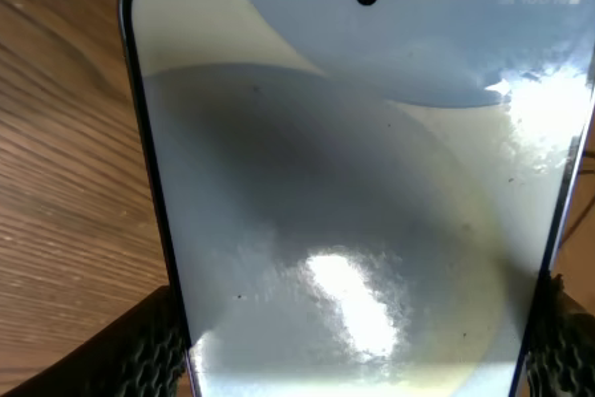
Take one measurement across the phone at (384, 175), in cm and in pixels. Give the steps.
Actual span ≈ 7.3 cm
Opposite edges: (149, 175), (573, 175)
Apparent span = 573 - 149 = 424 px
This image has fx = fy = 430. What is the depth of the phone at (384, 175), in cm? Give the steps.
Distance from the camera = focal length * actual span / apparent span = 430 * 7.3 / 424 = 7.4 cm
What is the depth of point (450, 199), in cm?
7.5
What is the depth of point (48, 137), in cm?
18.0
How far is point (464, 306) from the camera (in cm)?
8.5
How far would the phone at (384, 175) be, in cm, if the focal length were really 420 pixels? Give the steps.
Distance from the camera = focal length * actual span / apparent span = 420 * 7.3 / 424 = 7.2 cm
